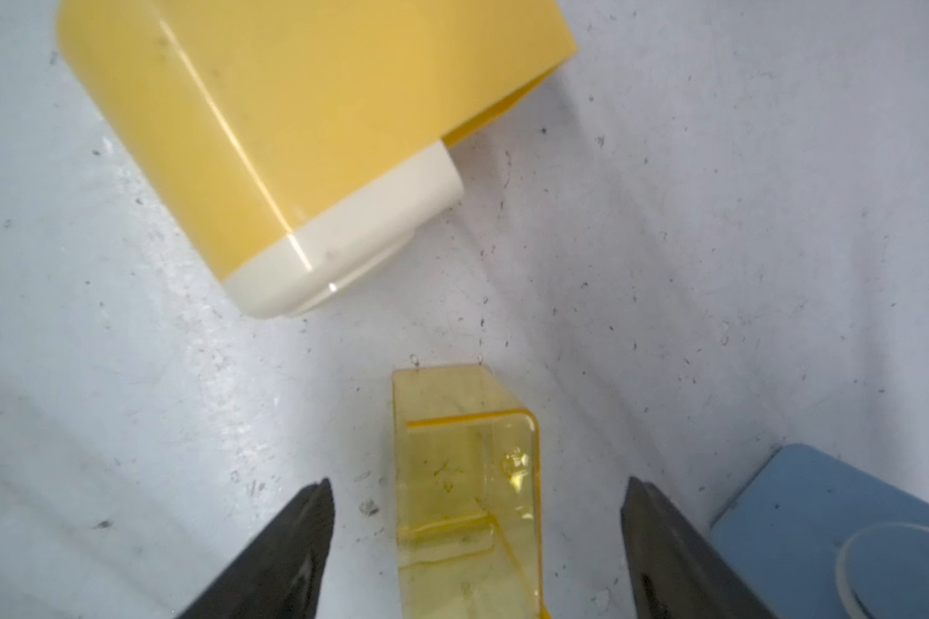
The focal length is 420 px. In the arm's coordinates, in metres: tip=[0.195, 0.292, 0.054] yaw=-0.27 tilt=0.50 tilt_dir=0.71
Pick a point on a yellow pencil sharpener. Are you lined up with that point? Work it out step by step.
Yellow pencil sharpener: pixel (298, 82)
Where the gripper would land: (445, 435)
Error right in the image: about -0.036 m
Error up in the image: about 0.080 m
Image right, in the arm's axes = (cos(yaw), sin(yaw)) = (cos(-0.27), sin(-0.27)) = (0.964, -0.267)
Image up, in the arm's axes = (-sin(yaw), cos(yaw)) = (0.267, 0.964)
Move = error right * image right + error up * image up = -0.036 * (0.964, -0.267) + 0.080 * (0.267, 0.964) = (-0.013, 0.087) m
Target = tip + move = (0.195, 0.292) + (-0.013, 0.087) = (0.182, 0.379) m
Distance to move = sqrt((-0.013)^2 + 0.087^2) = 0.088 m
Lined up (within 0.02 m)? 0.088 >= 0.02, so no
